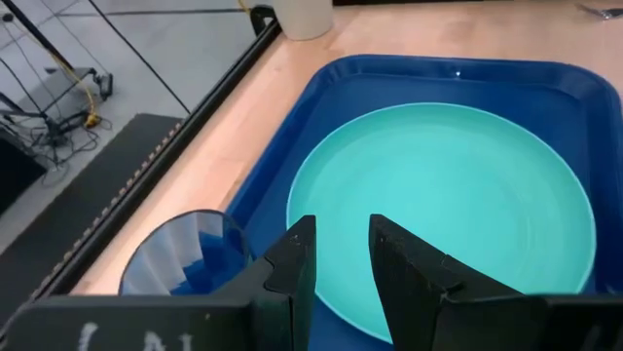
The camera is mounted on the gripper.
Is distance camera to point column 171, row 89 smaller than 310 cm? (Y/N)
Y
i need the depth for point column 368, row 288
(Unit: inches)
10.9 in
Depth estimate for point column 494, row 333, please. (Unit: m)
0.043 m
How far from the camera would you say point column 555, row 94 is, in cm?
36.4 cm
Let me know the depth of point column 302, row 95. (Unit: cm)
43.8 cm
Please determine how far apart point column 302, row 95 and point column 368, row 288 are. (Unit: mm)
274 mm
